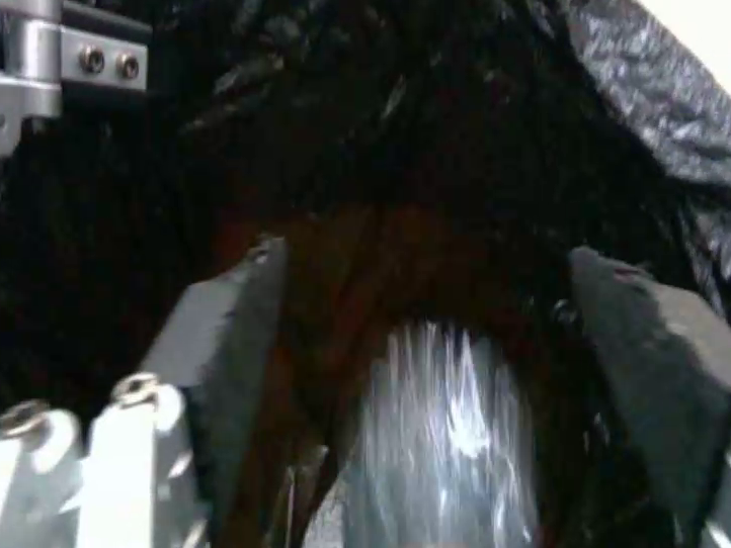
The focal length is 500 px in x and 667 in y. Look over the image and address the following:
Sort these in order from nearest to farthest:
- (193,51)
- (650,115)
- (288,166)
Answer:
(650,115) < (193,51) < (288,166)

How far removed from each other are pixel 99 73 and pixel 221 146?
2.21 inches

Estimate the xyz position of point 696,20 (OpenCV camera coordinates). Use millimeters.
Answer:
(664, -383, 954)

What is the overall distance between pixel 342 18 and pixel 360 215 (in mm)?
73

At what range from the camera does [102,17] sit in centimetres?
16.0

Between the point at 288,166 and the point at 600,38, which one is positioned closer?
the point at 600,38

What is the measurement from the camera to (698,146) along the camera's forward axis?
0.510ft

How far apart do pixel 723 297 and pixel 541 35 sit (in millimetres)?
92

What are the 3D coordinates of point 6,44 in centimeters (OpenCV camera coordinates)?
(-10.0, -4.8, 14.1)

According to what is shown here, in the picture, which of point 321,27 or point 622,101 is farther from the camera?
point 321,27

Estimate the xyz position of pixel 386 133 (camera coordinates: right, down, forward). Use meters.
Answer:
(0.009, -0.047, 0.219)

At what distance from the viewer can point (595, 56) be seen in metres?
0.17

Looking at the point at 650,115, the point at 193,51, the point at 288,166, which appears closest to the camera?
the point at 650,115

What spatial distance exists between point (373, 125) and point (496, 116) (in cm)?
5.3

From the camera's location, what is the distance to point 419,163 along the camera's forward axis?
0.751 ft

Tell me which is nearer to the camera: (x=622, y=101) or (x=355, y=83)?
(x=622, y=101)

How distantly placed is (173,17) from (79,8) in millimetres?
33

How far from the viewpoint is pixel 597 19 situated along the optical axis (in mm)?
165

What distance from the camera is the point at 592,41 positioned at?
0.17 m

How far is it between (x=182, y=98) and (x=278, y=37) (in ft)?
0.14

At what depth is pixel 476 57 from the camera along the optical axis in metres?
0.20

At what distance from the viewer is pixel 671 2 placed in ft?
3.21

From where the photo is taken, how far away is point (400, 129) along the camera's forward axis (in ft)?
0.72
